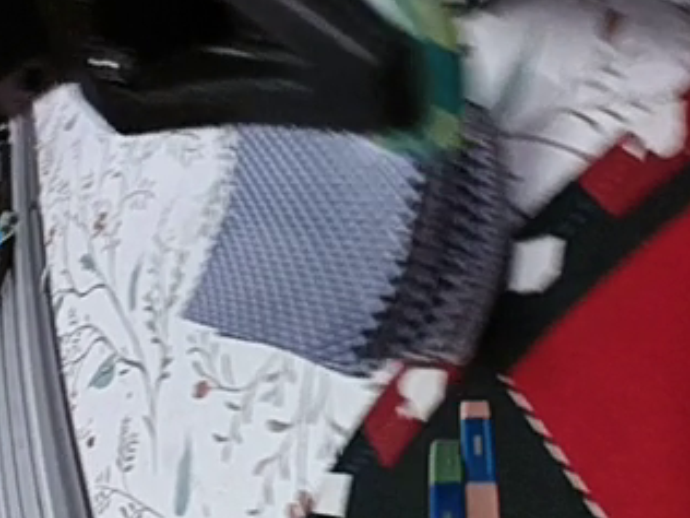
Prompt: distance camera the spot at pixel (658,287)
[cm] Answer in JSON.
Response: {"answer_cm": 13.8}

Prompt: is the camera less than 4.9cm away from the spot at pixel (199,77)
Answer in JSON.
Response: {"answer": false}

Prompt: What's the depth to the spot at pixel (125,75) in cm? Answer in JSON.
Response: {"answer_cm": 13.2}

